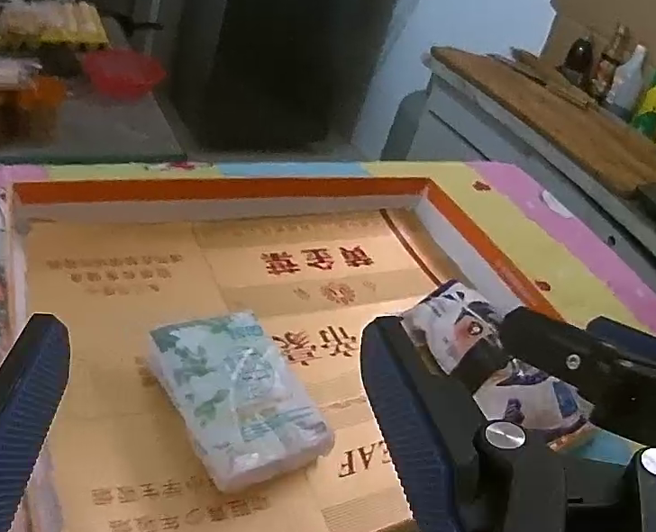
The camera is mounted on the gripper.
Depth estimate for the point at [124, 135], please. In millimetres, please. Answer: Its depth is about 945 mm.
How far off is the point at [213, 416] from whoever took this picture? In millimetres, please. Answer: About 207 mm from the camera.
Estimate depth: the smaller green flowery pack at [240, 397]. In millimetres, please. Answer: Estimated at 218 mm.
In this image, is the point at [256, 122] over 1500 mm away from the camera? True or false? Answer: True.
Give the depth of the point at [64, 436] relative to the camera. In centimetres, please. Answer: It's 20.2 cm away.
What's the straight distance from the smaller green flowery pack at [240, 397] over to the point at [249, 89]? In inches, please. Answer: It comes to 73.9 in.
